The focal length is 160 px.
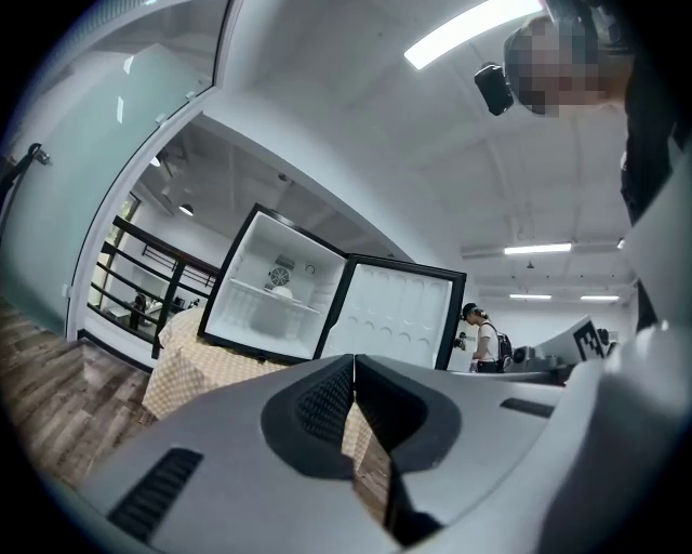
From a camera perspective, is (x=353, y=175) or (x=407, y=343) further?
(x=353, y=175)

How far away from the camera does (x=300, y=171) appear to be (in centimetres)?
143.3

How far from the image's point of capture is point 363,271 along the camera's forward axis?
59.4 centimetres

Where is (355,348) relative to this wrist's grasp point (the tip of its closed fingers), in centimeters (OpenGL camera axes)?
(1.4, -18.6, -40.0)

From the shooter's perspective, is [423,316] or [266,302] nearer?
[423,316]

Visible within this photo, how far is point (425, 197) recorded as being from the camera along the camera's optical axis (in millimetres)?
2754

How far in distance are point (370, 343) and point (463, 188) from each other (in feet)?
10.559

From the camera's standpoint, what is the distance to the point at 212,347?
38.8cm

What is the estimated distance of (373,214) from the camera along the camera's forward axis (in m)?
1.999

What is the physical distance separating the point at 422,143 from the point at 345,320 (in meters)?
2.772

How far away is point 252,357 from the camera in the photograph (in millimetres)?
463

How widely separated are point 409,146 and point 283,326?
9.406ft

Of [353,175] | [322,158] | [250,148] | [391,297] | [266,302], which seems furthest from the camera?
[353,175]

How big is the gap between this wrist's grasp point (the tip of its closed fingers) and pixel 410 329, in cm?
41.8

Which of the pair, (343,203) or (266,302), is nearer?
(266,302)

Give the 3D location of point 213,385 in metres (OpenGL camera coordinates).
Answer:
(-0.302, -0.246, -0.263)

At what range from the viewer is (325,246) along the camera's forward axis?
60.8 centimetres

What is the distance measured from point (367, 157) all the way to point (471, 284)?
5.129 metres

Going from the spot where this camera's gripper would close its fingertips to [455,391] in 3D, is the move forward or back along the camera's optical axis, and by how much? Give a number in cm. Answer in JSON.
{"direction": "back", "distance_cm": 5.9}

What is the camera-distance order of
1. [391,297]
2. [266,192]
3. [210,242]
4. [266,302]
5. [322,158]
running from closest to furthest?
[391,297] < [266,302] < [322,158] < [266,192] < [210,242]

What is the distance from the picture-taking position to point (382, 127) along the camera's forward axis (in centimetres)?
186.4

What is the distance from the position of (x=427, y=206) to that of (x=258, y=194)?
11.308 ft

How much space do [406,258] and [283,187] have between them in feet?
8.381

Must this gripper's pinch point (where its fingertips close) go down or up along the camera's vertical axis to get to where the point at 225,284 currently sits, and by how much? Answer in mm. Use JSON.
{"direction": "up", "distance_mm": 30}

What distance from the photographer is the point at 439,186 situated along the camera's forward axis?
2503mm

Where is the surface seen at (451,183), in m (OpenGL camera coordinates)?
(1.793, 1.621, -2.346)

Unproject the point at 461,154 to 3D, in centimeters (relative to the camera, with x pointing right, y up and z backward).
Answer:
(169.3, 183.8, -182.2)
